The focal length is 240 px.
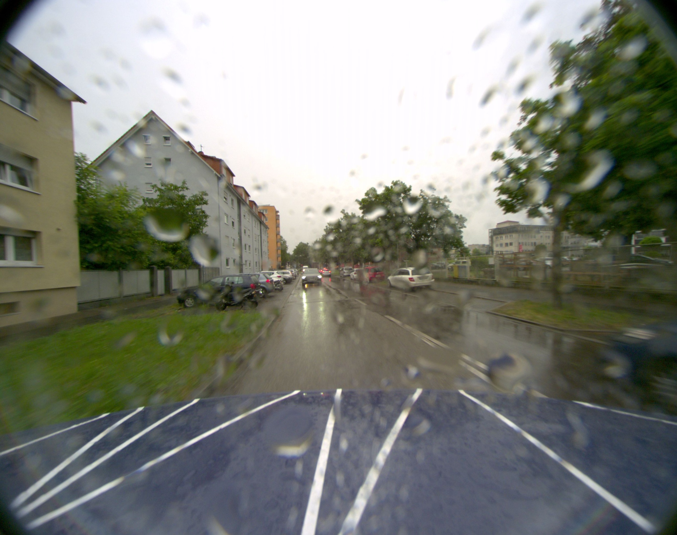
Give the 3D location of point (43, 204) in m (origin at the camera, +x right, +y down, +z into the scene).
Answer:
(-10.83, -2.38, 8.68)

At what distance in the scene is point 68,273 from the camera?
9.54m

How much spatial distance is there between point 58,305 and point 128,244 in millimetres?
3558

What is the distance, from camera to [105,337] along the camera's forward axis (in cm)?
552

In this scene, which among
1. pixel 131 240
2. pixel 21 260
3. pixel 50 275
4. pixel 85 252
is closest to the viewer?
pixel 21 260

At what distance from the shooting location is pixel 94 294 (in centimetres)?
1102

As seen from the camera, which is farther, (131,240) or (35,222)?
(131,240)

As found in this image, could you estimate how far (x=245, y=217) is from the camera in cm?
3948

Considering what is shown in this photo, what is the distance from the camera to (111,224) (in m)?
10.9

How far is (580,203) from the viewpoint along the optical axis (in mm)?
6366

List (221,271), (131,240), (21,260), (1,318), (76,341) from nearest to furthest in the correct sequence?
(76,341), (1,318), (21,260), (131,240), (221,271)

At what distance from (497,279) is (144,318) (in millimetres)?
17521

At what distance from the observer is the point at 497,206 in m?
7.87

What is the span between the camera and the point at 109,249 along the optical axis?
10858 mm

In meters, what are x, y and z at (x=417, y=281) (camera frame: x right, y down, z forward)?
(4.69, 0.67, 14.33)

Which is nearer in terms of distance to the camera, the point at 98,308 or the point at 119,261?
the point at 98,308

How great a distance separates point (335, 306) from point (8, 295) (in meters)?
10.8

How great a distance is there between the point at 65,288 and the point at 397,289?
656 inches

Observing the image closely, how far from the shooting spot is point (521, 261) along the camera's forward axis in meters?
12.4

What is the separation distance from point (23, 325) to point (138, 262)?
6421 mm

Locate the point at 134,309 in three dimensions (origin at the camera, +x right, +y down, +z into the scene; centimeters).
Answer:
(-953, 185, 1106)

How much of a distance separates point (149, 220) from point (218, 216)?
14.7 meters

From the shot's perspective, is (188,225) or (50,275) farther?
(188,225)
